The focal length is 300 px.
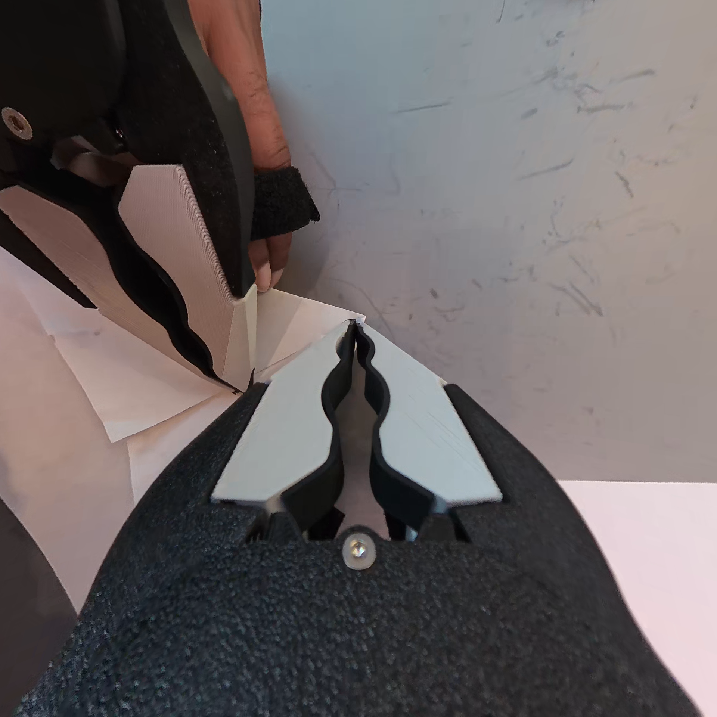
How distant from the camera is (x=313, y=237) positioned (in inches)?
6.11

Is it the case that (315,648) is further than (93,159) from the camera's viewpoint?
No

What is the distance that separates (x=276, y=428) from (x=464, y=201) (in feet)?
0.46

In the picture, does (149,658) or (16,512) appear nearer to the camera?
(149,658)

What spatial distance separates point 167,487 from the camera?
0.07 metres

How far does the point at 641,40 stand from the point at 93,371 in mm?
321

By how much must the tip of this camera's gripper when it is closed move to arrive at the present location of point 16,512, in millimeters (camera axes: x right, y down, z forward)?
(-188, 99, 13)

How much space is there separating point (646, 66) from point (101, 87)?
22.4 cm

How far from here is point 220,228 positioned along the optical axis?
3.39 inches

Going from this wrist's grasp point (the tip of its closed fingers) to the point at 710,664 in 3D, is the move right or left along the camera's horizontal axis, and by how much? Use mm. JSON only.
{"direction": "right", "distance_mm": 169}

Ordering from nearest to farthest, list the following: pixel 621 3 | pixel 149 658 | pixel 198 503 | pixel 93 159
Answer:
1. pixel 149 658
2. pixel 198 503
3. pixel 93 159
4. pixel 621 3

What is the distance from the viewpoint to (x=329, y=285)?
6.10 inches

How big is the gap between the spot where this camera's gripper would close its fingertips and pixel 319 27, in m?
0.16

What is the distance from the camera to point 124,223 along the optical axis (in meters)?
0.09

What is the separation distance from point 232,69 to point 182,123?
39 millimetres

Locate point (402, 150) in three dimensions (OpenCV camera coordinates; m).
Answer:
(0.022, -0.105, 0.152)

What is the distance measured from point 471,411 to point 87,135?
4.75 inches

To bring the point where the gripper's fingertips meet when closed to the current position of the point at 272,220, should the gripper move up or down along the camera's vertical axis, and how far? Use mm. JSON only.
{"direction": "up", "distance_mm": 37}

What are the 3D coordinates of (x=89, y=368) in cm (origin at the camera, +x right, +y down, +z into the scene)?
(-14.5, 0.5, 16.2)

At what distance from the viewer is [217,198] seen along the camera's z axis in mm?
80

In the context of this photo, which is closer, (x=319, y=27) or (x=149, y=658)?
(x=149, y=658)

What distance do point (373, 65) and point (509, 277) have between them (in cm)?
12.7

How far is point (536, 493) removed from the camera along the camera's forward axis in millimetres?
65

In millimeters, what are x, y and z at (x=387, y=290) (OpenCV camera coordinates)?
(15, -35, 153)

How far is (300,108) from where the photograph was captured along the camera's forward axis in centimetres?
15.5

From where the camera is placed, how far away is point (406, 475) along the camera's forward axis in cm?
6.9

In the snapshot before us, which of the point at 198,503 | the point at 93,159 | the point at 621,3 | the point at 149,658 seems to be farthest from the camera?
the point at 621,3
